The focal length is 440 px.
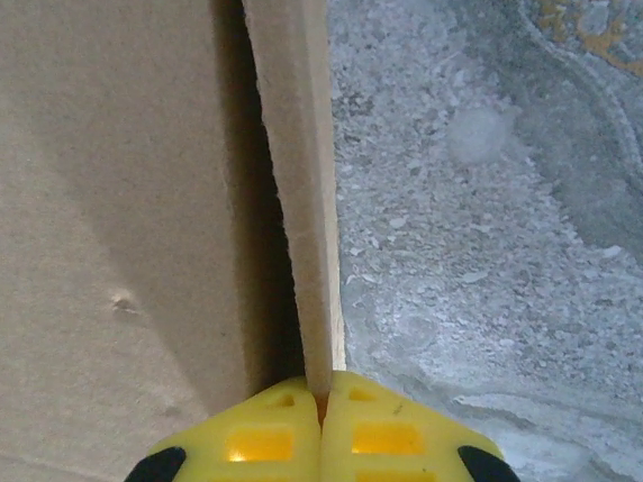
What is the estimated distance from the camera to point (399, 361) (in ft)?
0.41

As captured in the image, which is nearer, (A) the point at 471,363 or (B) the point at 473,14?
(B) the point at 473,14

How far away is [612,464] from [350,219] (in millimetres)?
98

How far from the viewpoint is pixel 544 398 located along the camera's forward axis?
117 millimetres

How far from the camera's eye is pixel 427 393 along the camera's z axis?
0.13m

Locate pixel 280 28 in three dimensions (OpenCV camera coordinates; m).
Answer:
(-0.006, -0.032, 0.064)

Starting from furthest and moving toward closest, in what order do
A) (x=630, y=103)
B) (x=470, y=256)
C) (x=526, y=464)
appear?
(x=526, y=464) > (x=470, y=256) > (x=630, y=103)

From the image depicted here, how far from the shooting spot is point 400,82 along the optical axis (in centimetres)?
9.4

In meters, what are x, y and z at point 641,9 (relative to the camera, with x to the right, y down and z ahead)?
(0.057, -0.042, 0.078)

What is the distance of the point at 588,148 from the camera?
0.294 feet

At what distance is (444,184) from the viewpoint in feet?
0.33

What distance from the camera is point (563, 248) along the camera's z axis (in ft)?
0.33

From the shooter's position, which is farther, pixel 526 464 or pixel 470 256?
pixel 526 464

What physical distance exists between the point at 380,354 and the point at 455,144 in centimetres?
6.2

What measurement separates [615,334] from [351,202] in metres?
0.07

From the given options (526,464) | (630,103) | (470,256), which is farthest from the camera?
(526,464)

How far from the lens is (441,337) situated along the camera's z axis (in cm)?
11.8

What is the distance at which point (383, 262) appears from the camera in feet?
0.37

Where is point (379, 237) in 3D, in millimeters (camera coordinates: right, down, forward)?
(14, -1, 111)

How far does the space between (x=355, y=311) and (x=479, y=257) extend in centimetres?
3.6

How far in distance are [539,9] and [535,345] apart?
7.7 centimetres

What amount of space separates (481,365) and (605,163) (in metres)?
0.06

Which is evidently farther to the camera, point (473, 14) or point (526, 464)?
point (526, 464)
